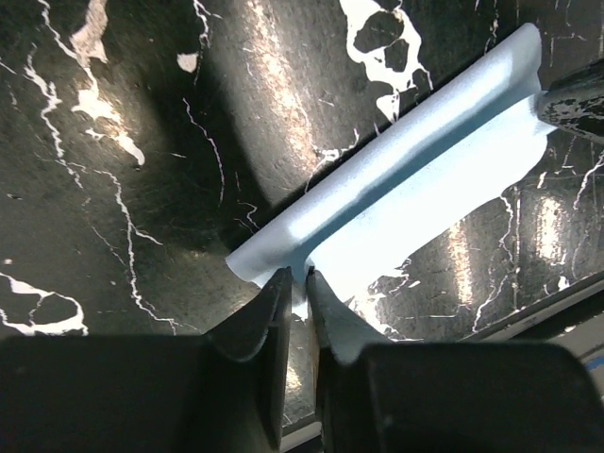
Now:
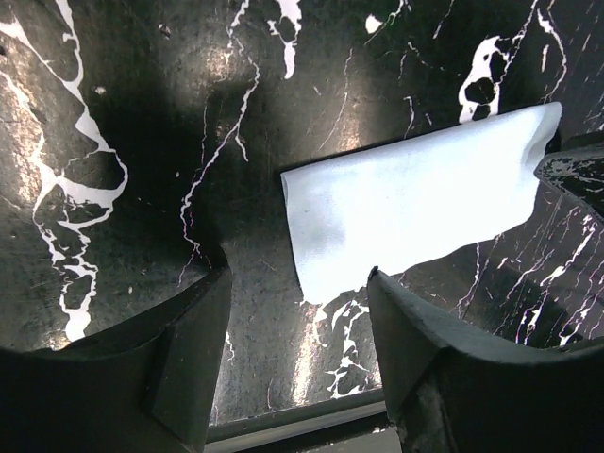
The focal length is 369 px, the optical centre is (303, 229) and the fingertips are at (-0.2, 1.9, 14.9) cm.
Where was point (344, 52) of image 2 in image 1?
[179, 105]
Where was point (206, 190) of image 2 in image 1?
[145, 281]
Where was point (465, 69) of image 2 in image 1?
[338, 24]
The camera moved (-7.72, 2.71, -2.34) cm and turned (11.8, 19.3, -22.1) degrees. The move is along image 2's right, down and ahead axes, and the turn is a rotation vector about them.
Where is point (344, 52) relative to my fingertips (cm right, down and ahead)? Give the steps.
In image 1: (179, 105)
Lens distortion: small
Corrected for the turn = (179, 105) rotated by (-11.8, -19.3, 22.1) degrees = (86, 105)
Shift in x = 86 - 344 = -258 px
Pixels from centre = 86 - 303 = -217 px
Depth = (focal length · move right - pixels from centre · move ahead) / shift = (369 · (-7.72) - (-217) · (-2.34)) / (-258) = (-2848.68 - 507.78) / (-258) = -3356.46 / (-258) = 13.0 cm
Right of the camera = (x - centre x) · depth / focal length = (344 - 303) · 13.0 / 369 = 1.4 cm
Down from the camera = (y - centre y) · depth / focal length = (52 - 229) · 13.0 / 369 = -6.2 cm
Offset = (right, down, depth) - fingertips = (1.4, -6.2, 13.0) - (-0.2, 1.9, 14.9) = (1.6, -8.1, -1.9) cm
Between the fingers? no
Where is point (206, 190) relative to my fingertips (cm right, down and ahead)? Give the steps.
In image 1: (145, 281)
Lens distortion: small
Corrected for the turn = (145, 281) rotated by (-11.8, -19.3, 22.1) degrees = (-72, 272)
Shift in x = -72 - 206 = -278 px
Pixels from centre = -72 - 303 = -375 px
Depth = (focal length · move right - pixels from centre · move ahead) / shift = (369 · (-7.72) - (-375) · (-2.34)) / (-278) = (-2848.68 - 877.5) / (-278) = -3726.18 / (-278) = 13.4 cm
Right of the camera = (x - centre x) · depth / focal length = (206 - 303) · 13.4 / 369 = -3.5 cm
Down from the camera = (y - centre y) · depth / focal length = (190 - 229) · 13.4 / 369 = -1.4 cm
Offset = (right, down, depth) - fingertips = (-3.5, -1.4, 13.4) - (-0.2, 1.9, 14.9) = (-3.3, -3.3, -1.5) cm
Between the fingers? no
